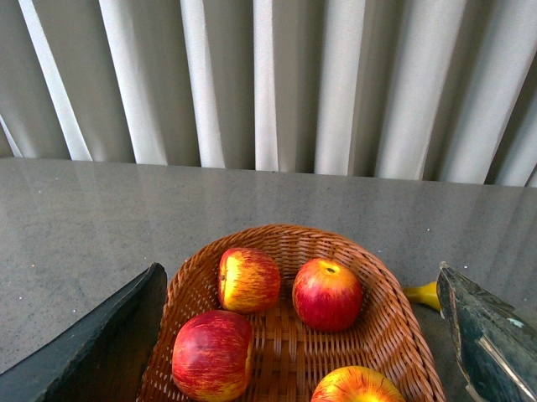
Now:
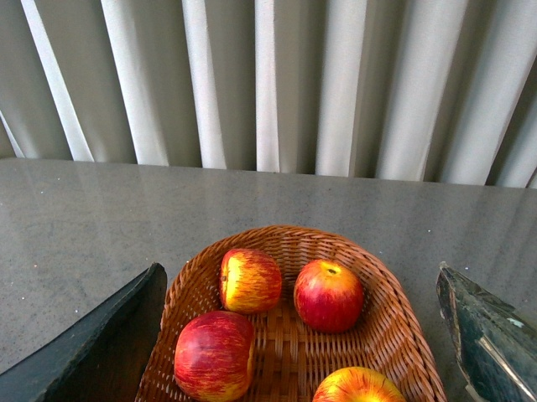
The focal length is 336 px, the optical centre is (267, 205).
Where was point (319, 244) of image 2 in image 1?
[317, 243]
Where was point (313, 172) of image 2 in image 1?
[312, 171]
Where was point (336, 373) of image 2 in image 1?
[334, 373]
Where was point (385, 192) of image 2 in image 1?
[384, 191]
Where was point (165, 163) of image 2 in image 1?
[164, 162]
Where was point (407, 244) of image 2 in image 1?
[406, 243]
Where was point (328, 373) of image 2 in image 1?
[327, 372]
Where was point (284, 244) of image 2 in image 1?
[283, 243]
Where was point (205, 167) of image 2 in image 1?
[203, 166]
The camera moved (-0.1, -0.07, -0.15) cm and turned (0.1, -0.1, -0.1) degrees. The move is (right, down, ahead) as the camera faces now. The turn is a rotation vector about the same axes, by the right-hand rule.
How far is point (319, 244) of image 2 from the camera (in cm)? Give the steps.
Same point in image 1: (317, 243)
Lens distortion: small
Corrected for the turn = (317, 243) rotated by (-0.1, 0.1, 0.1) degrees = (318, 244)
Shift in x = 318 - 319 = -1 px, too small to triangulate
Depth: about 40.5 cm
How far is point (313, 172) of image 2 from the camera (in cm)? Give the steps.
Same point in image 1: (312, 171)
Lens distortion: small
Corrected for the turn = (312, 171) rotated by (-0.1, 0.1, 0.1) degrees = (313, 172)
Shift in x = 313 - 313 = 0 px, too small to triangulate
Depth: about 74.6 cm
